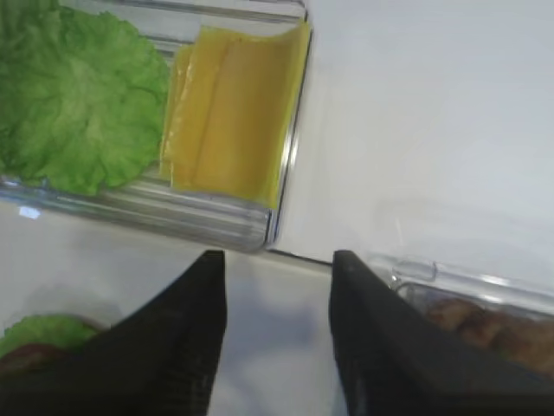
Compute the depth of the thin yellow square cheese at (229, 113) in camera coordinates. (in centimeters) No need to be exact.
26 centimeters.
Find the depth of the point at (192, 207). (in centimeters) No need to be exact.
28 centimeters.
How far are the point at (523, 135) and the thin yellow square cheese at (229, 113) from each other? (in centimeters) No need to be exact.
18 centimeters.
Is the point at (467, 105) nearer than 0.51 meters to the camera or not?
Yes.
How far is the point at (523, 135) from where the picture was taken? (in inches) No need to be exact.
10 inches.
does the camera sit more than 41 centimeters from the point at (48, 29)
No.
